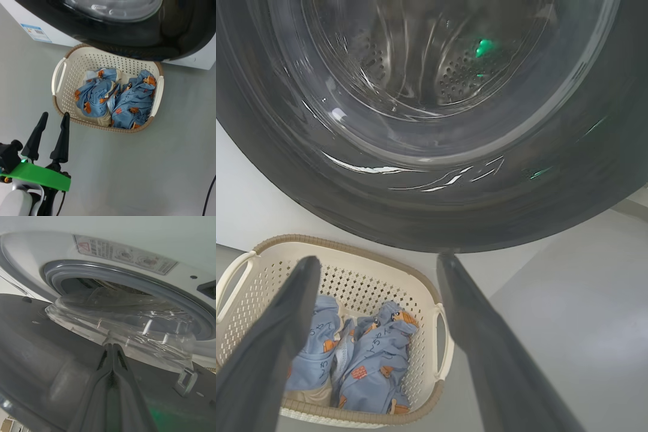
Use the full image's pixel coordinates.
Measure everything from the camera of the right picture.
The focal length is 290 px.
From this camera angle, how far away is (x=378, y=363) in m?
0.38

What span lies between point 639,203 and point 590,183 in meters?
1.33

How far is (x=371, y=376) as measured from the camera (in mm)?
367

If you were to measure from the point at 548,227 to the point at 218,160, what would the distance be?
1.449ft

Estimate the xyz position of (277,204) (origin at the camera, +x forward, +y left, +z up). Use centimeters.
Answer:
(42.4, 23.4, 1.8)

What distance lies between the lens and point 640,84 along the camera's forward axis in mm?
294

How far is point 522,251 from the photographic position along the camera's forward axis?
495 mm

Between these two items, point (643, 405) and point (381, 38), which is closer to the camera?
point (381, 38)

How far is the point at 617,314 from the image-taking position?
0.88m

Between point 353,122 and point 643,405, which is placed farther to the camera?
point 643,405

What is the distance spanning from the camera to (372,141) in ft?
1.23

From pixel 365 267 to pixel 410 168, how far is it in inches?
7.74

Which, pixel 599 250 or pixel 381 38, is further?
pixel 599 250

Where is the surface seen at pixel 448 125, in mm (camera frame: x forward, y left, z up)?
(378, -20, 111)

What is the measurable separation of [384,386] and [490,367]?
1.179 feet

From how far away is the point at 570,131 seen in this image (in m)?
0.33

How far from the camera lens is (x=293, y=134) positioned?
1.076ft

